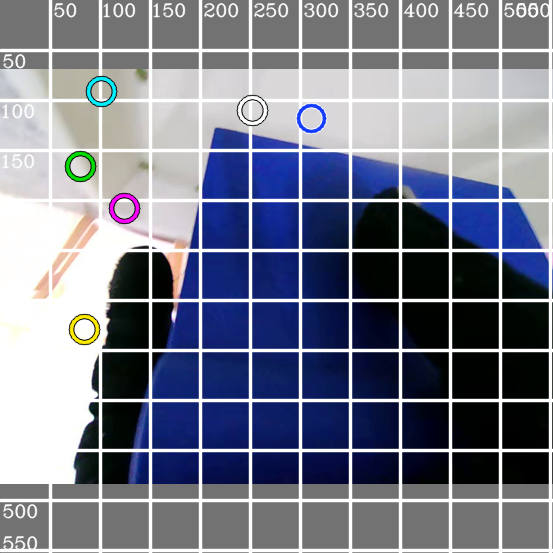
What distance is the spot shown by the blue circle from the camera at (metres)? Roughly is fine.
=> 0.16
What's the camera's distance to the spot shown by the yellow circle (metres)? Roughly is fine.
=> 0.43
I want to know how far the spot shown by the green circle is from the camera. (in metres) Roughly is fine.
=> 0.17
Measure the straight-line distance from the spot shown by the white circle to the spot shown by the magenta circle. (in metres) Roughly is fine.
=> 0.15
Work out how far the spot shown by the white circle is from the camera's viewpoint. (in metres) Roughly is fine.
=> 0.16
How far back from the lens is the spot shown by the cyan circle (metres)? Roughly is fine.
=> 0.15
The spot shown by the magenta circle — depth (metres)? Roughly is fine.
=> 0.26
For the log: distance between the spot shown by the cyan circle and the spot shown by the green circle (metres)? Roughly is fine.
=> 0.04
